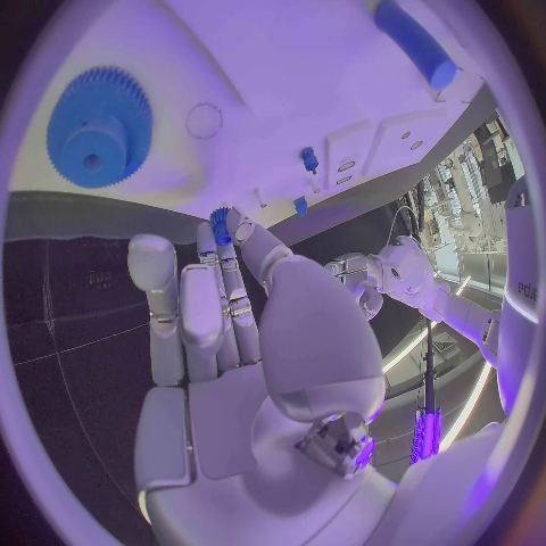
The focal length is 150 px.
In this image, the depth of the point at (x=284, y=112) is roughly 0.086 metres.
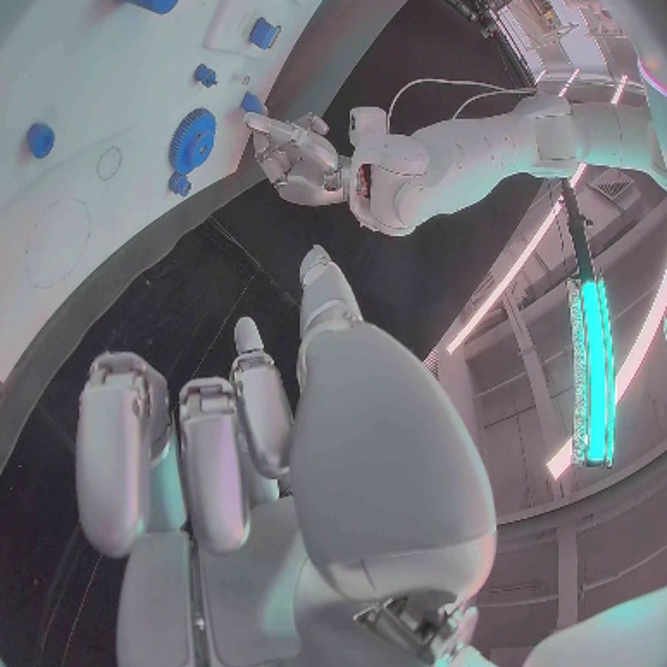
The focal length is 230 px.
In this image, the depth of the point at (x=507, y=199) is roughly 1.026 metres.
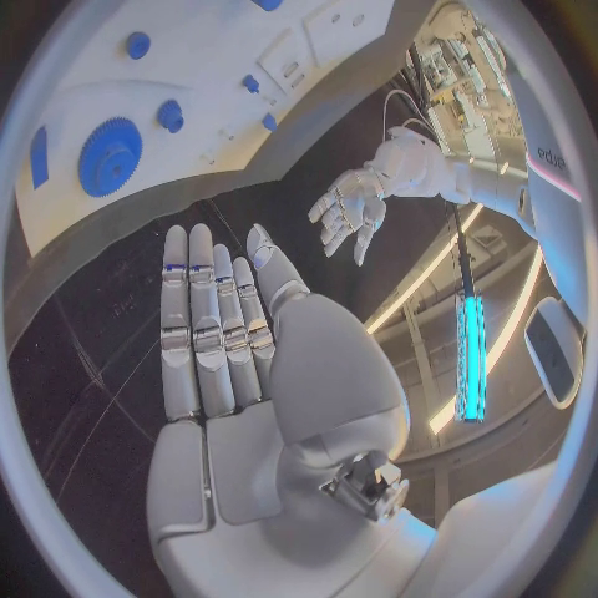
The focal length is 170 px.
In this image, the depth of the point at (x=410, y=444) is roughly 1.719 metres.
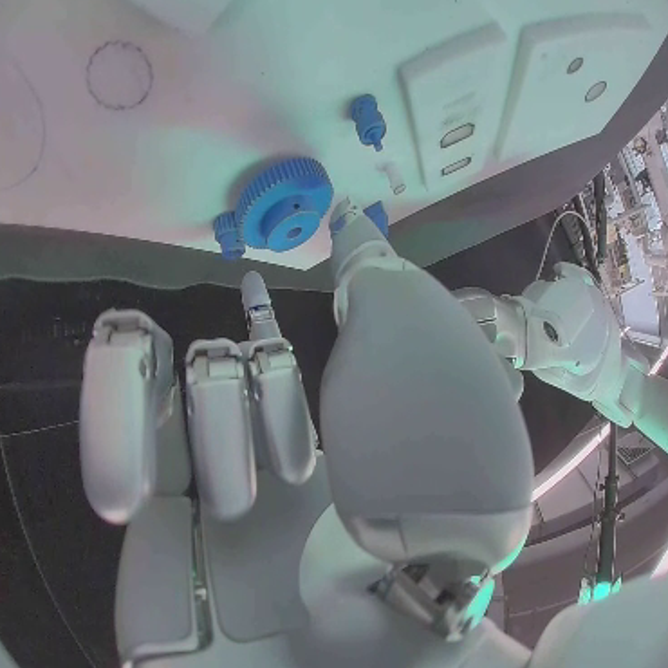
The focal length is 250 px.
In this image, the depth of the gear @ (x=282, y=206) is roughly 0.124 metres.
